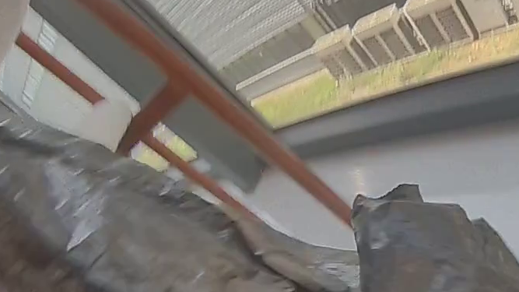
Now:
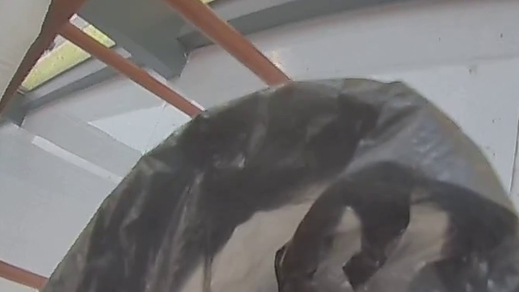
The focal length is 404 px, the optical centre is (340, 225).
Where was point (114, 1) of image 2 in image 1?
[195, 119]
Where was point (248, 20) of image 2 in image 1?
[320, 143]
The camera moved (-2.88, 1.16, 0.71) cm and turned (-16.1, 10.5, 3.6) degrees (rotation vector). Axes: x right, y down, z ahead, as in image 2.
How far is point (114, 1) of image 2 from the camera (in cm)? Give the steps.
Same point in image 1: (195, 119)
Lens distortion: too large to triangulate
Estimated depth: about 75.1 cm
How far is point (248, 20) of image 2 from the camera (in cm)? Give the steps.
Same point in image 1: (320, 143)
Lens distortion: too large to triangulate
Estimated depth: about 77.9 cm
